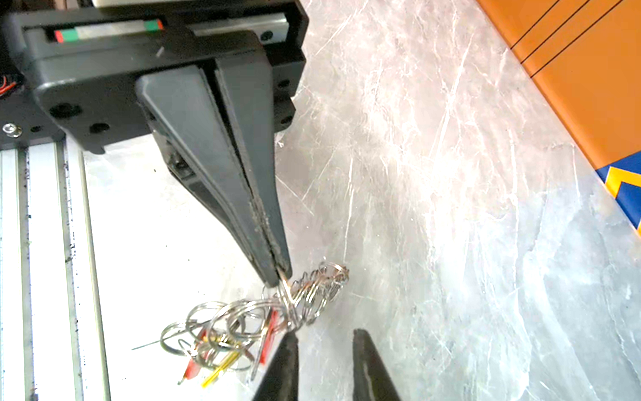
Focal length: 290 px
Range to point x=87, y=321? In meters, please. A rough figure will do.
0.25 m.
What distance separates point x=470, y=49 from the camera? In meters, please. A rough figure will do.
0.51 m.
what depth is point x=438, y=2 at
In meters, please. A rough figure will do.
0.54 m.
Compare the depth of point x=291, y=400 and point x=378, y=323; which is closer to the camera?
Point x=291, y=400.
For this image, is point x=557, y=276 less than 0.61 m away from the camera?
Yes.
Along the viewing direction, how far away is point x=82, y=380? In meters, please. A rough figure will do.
0.24 m.
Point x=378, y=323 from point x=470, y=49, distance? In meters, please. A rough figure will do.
0.49 m.
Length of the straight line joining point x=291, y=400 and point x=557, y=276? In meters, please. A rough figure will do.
0.45 m.
